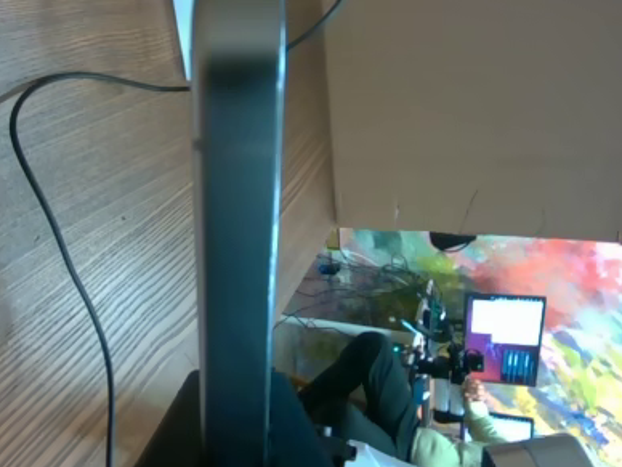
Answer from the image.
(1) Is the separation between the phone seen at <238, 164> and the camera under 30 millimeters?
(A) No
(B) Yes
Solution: A
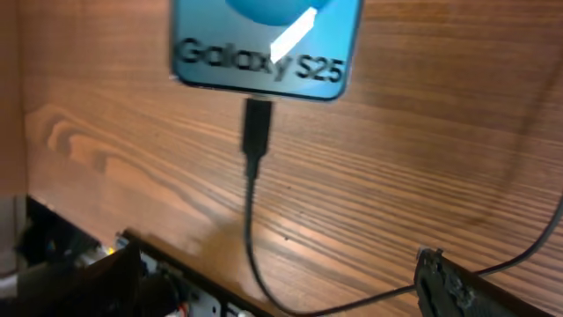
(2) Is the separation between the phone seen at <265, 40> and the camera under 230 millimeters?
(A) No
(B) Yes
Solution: B
